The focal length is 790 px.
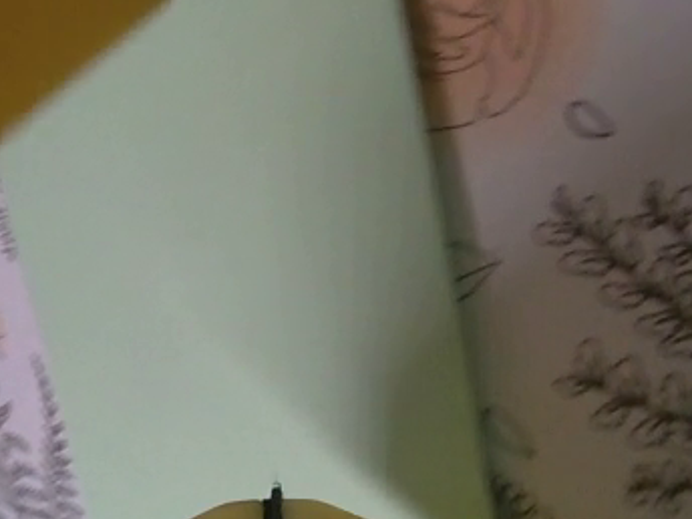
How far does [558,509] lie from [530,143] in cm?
4.2

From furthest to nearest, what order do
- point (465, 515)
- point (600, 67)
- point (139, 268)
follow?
1. point (139, 268)
2. point (465, 515)
3. point (600, 67)

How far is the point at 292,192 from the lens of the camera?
0.103 m

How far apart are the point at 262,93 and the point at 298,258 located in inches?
0.88

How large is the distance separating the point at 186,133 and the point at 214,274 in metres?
0.021

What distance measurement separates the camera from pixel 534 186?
0.083 meters

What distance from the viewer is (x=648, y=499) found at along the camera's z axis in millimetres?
85

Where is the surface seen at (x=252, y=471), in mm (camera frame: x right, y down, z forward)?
(-15, 33, 124)

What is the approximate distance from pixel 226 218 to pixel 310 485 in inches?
1.63

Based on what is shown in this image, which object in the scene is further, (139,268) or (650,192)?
(139,268)

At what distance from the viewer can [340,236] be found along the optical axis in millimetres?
100

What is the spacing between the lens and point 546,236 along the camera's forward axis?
8.4 cm

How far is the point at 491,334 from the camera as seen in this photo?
0.091 m

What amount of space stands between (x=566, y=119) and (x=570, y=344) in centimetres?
2.4

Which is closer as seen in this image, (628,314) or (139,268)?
(628,314)

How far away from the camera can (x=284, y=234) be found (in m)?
0.106

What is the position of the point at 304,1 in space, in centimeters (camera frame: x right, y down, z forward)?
(-0.5, -3.1, 9.3)

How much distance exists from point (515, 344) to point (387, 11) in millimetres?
40

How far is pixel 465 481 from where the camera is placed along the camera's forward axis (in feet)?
0.325

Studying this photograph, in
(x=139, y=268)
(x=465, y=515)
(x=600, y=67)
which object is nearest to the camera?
(x=600, y=67)

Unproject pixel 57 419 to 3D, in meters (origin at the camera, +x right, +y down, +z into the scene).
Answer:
(-0.060, 0.033, 0.158)

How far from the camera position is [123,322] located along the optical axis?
134 millimetres
